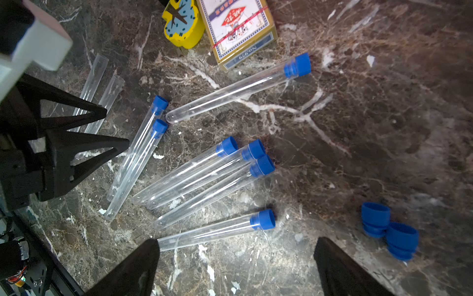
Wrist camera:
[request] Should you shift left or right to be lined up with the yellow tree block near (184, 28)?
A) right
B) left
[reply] B
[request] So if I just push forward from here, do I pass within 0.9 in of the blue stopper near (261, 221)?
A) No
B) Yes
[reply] A
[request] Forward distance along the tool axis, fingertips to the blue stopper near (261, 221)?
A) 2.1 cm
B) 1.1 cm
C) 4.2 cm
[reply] C
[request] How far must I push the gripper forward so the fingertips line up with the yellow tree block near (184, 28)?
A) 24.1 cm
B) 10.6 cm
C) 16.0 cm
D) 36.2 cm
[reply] C
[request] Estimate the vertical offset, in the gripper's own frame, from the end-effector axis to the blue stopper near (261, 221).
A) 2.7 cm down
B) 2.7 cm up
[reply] A
